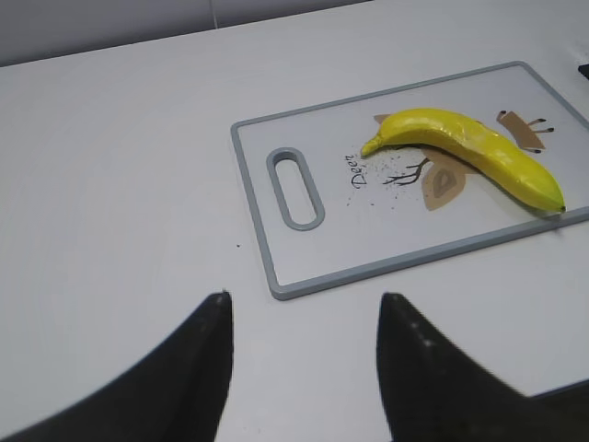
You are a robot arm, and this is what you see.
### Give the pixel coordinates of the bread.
bread not found

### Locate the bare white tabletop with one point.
(121, 184)

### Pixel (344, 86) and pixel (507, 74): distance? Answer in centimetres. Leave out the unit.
18.9

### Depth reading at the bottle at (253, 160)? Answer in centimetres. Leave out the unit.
no bottle in this image

